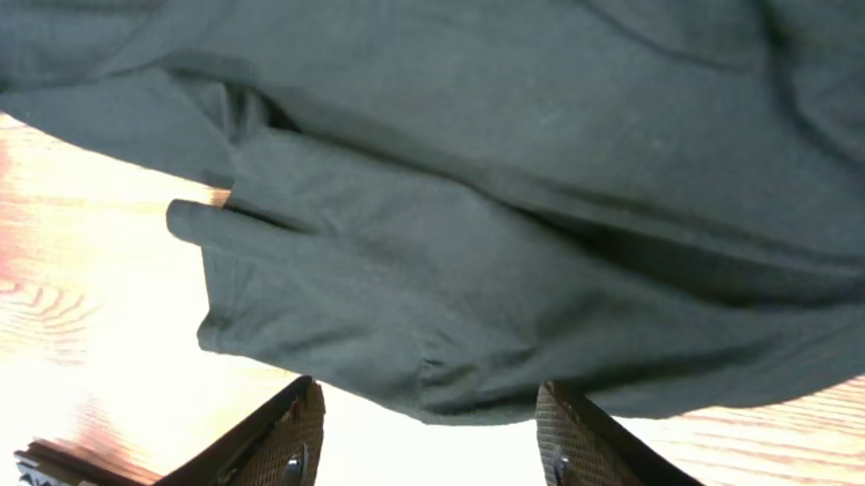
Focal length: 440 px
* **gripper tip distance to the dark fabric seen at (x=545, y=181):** 15.6 cm
